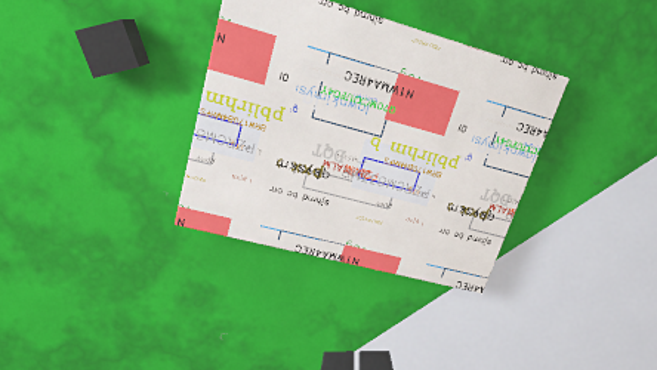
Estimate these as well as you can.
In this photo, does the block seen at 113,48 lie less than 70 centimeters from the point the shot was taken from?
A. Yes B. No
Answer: A
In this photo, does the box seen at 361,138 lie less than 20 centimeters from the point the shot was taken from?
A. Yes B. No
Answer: B
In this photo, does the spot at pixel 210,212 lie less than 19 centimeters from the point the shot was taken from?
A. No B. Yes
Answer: A
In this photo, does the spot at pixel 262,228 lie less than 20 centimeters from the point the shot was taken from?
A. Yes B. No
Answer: B
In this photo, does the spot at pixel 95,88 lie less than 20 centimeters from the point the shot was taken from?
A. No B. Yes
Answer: A
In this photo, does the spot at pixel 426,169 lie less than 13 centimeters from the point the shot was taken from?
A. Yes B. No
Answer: B
